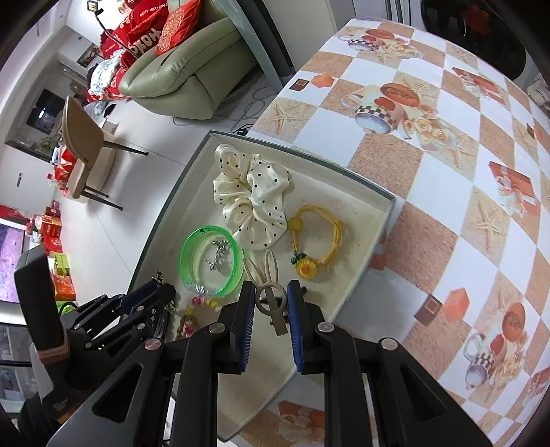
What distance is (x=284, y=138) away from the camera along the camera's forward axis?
8.80 inches

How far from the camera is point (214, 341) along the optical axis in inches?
2.71

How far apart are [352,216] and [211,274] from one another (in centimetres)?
15.2

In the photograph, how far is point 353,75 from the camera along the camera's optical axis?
0.21 meters

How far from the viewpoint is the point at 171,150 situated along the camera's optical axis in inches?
46.28

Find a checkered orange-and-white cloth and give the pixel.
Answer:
(447, 144)

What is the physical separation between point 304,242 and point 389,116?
176 mm

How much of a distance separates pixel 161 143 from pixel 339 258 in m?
1.50

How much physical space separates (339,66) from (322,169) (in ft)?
0.63

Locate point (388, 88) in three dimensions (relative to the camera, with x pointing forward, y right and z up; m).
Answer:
(0.187, 0.149, 0.184)

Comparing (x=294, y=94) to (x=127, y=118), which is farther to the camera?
(x=127, y=118)

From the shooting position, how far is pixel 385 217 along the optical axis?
0.14 meters

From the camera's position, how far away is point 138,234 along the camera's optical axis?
1146 millimetres

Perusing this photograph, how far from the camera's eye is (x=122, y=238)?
4.008 feet

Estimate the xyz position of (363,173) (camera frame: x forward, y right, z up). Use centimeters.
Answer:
(18.5, 9.1, 6.0)

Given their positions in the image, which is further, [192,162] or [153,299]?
[192,162]

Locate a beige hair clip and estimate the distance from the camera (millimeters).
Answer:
[271, 296], 122 millimeters

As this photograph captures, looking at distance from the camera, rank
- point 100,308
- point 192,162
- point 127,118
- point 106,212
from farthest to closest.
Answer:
point 127,118 → point 106,212 → point 192,162 → point 100,308

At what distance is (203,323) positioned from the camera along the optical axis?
206 millimetres
